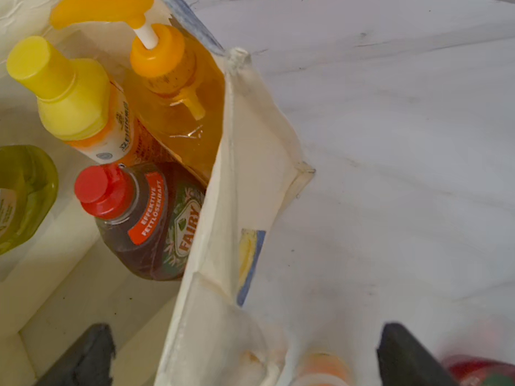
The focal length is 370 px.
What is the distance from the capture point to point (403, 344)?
95 millimetres

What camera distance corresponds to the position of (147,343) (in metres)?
0.37

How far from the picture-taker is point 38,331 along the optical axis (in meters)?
0.41

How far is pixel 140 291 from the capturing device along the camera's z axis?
0.39 metres

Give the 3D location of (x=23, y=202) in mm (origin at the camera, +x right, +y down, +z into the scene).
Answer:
(-157, 5, 245)

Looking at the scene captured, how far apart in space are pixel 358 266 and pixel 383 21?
0.889 ft

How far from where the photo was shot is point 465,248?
0.36 m

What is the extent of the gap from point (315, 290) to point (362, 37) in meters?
0.28

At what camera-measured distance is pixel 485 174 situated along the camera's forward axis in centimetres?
37.2

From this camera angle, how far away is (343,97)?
1.369 ft

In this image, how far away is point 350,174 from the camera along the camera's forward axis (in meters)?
0.40

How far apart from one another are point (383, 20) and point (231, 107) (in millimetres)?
378

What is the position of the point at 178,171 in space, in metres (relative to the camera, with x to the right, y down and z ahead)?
(-0.061, -0.017, 0.280)

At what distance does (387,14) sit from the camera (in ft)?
1.42

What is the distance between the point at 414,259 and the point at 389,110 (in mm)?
148

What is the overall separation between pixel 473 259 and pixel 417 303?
64 mm

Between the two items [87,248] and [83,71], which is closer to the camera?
[83,71]

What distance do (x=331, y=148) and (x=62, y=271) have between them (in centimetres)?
31.5

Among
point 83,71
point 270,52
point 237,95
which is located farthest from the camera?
point 270,52

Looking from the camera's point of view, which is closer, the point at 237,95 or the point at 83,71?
the point at 237,95

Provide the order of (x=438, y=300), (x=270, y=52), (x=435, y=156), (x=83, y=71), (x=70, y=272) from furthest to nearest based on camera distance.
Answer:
(x=270, y=52) → (x=70, y=272) → (x=435, y=156) → (x=438, y=300) → (x=83, y=71)

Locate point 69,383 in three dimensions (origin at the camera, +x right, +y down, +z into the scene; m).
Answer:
(-0.038, 0.035, 0.080)

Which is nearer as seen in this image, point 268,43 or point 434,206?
point 434,206
